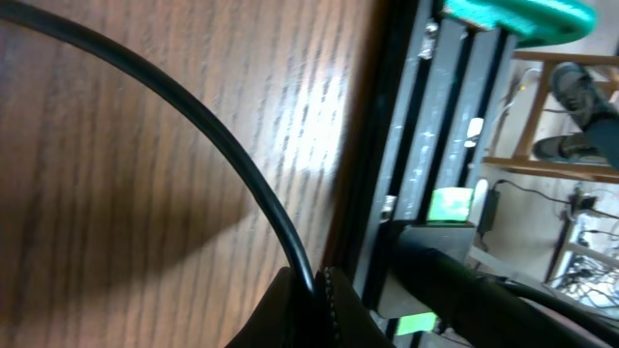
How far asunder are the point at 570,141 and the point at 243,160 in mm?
1204

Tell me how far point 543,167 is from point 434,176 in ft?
3.762

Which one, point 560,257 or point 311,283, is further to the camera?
point 560,257

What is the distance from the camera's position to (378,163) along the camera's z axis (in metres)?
0.130

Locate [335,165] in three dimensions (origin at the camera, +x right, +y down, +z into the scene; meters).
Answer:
(0.010, -0.004, 0.141)

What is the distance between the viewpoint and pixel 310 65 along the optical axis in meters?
0.125

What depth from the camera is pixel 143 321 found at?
0.123m

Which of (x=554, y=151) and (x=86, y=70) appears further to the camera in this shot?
(x=554, y=151)

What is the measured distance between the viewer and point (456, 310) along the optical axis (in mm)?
118

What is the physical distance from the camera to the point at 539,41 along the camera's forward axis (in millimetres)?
147

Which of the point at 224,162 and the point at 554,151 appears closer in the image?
the point at 224,162

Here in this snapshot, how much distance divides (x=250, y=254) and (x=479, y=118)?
0.395ft

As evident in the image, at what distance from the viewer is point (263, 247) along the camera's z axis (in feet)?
0.448

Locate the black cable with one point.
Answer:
(193, 114)

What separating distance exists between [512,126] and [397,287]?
146.8cm

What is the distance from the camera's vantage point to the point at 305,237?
0.144 m

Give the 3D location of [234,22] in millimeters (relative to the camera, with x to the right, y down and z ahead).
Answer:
(-27, -53, 110)

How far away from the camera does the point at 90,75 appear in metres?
0.097
